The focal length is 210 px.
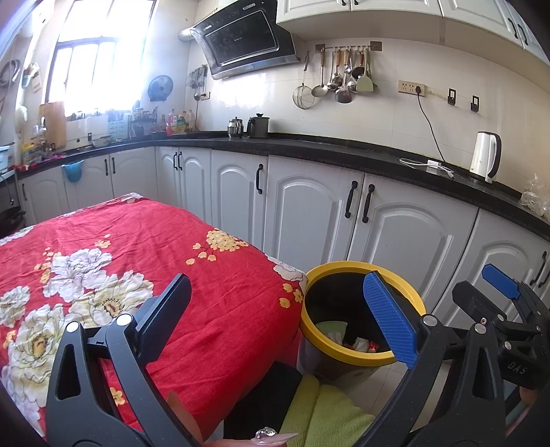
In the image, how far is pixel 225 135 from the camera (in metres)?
1.430

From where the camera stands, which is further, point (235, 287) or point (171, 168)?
point (171, 168)

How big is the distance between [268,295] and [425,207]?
20.79 inches

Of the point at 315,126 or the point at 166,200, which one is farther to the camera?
the point at 166,200

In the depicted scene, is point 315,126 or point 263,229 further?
point 315,126

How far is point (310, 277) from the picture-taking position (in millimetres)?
427

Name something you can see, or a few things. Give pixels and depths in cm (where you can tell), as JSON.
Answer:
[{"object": "black counter", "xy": [343, 148]}, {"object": "white kettle", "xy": [484, 155]}, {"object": "red floral cloth", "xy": [154, 234], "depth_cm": 42.0}]

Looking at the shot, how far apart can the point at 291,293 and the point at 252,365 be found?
134 mm

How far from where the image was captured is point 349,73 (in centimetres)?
94.7

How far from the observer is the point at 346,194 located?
0.675 meters

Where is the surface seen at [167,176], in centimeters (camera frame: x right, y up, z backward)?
(-82.4, 32.5, -146.7)

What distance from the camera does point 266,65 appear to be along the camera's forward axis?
1250 millimetres

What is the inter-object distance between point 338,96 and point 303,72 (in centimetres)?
31.4

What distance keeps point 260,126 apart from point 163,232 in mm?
1157

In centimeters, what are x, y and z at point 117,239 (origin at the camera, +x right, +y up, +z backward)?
(-35.4, -4.5, -37.9)

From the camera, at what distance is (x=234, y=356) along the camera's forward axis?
199 mm

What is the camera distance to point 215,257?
1.216ft

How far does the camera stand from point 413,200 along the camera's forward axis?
535 millimetres
